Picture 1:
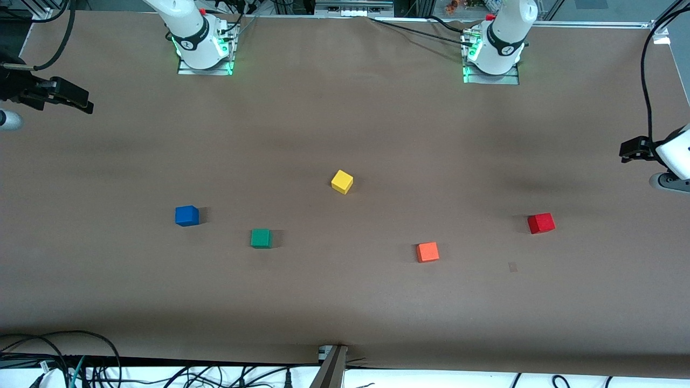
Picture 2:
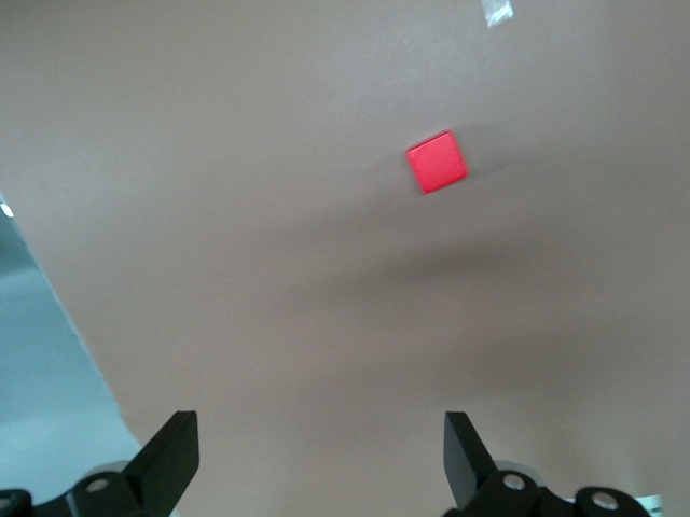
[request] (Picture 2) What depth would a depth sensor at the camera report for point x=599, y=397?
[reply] 52.4 cm.
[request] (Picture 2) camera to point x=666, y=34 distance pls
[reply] 38.8 cm.
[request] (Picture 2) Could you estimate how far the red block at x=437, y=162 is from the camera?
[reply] 41.6 cm.
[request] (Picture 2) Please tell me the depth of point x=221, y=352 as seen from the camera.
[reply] 60.2 cm.
